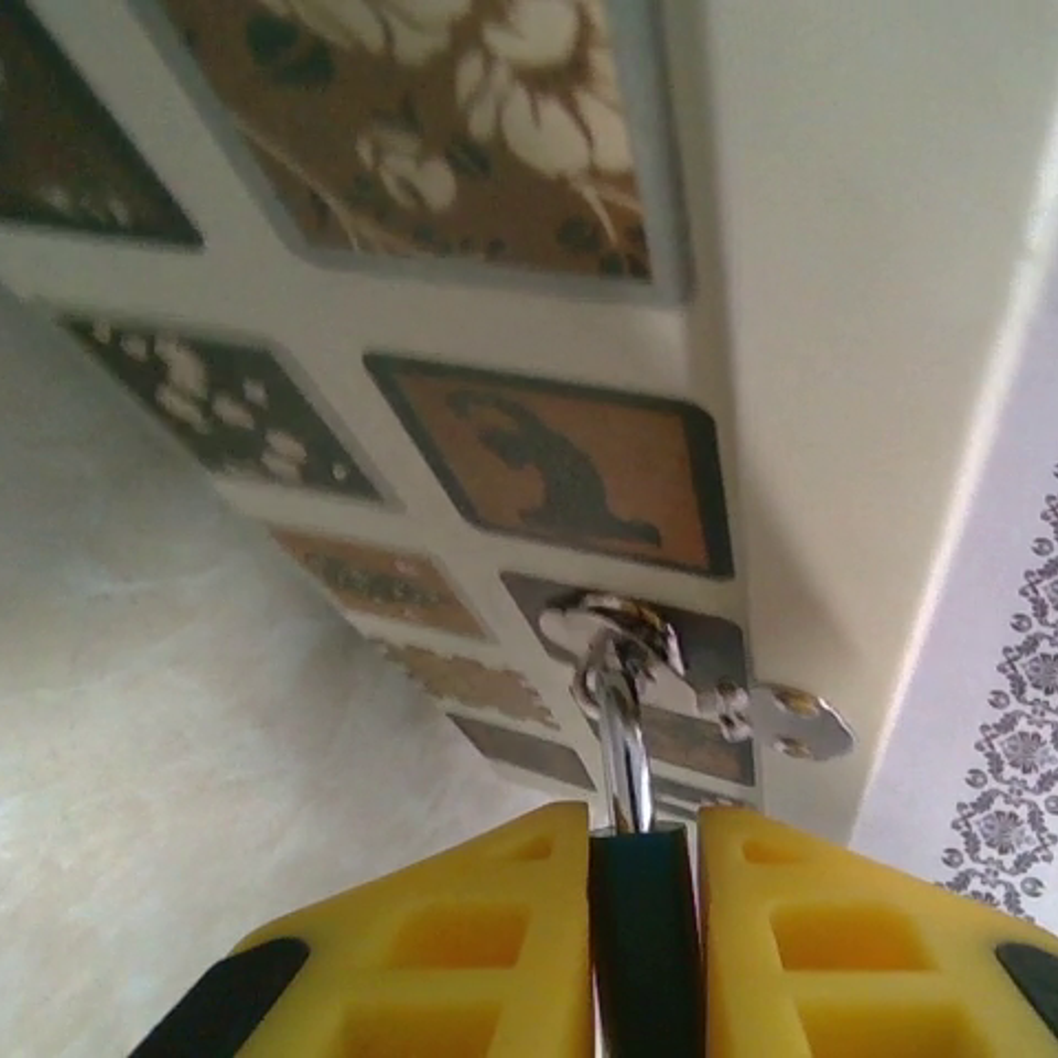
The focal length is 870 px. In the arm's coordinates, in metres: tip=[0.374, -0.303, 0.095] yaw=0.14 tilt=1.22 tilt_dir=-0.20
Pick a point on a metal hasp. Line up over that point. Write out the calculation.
Metal hasp: pixel (620, 640)
Where the gripper would land: (109, 643)
Offset right in the image ≈ 0.017 m
Offset up in the image ≈ 0.012 m
Image right, in the arm's axes = (cos(yaw), sin(yaw)) = (cos(0.14), sin(0.14)) = (0.990, 0.140)
Image up, in the arm's axes = (-sin(yaw), cos(yaw)) = (-0.140, 0.990)
Move = offset right * image right + offset up * image up = 0.017 * (0.990, 0.140) + 0.012 * (-0.140, 0.990) = (0.015, 0.014) m
Target = tip + move = (0.374, -0.303) + (0.015, 0.014) = (0.389, -0.289) m
Distance to move = sqrt(0.015^2 + 0.014^2) = 0.021 m
Lined up before the move (within 0.02 m)? 0.021 >= 0.02, so no
